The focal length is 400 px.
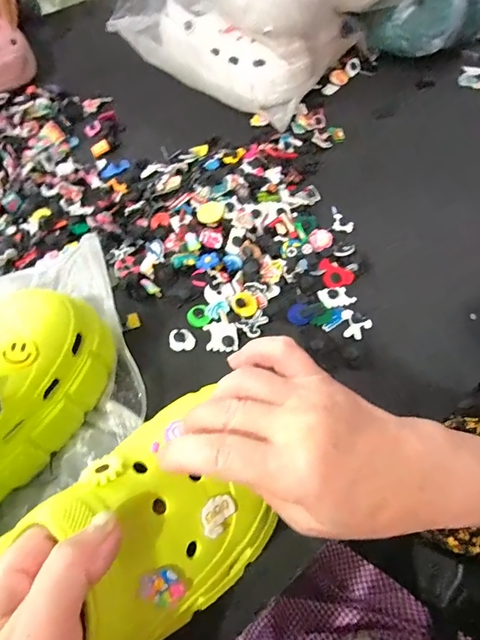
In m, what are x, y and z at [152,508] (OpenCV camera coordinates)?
(-0.048, 0.103, 0.220)

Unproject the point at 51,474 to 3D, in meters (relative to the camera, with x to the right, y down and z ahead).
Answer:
(-0.151, 0.124, 0.323)

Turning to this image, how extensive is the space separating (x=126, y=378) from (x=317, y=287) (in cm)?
21.4

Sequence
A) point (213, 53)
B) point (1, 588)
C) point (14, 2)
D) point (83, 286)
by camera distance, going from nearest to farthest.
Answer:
point (1, 588)
point (83, 286)
point (213, 53)
point (14, 2)

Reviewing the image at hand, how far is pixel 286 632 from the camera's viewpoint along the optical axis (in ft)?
1.606

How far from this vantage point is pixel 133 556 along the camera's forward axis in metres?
0.209

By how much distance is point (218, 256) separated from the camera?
1.399 ft

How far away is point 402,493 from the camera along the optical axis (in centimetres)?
18.5

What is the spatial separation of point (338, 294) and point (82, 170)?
0.366m

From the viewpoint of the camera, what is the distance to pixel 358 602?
0.476 m

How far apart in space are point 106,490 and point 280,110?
52.3 cm

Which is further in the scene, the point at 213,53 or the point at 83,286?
the point at 213,53

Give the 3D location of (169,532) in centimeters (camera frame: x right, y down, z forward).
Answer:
(-3.8, 11.5, 21.9)

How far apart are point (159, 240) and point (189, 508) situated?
300mm

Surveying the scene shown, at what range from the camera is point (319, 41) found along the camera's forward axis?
555mm

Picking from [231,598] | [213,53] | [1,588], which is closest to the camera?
[1,588]

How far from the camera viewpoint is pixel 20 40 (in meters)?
0.622

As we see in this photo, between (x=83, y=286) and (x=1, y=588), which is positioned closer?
(x=1, y=588)

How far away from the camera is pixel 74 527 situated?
195 mm

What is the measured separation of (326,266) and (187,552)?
0.976 feet

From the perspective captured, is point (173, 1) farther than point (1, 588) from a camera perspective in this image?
Yes

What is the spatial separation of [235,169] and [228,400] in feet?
1.252

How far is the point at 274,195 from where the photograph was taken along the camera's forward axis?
0.476 meters
